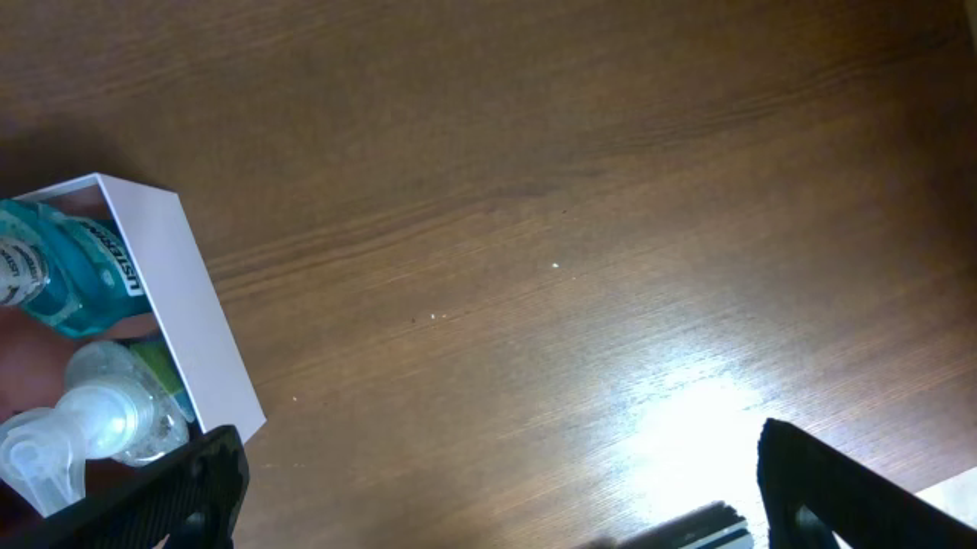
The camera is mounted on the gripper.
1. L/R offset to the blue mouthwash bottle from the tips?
About 0.209 m to the left.
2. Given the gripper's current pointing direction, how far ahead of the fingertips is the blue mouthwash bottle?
0.149 m or so.
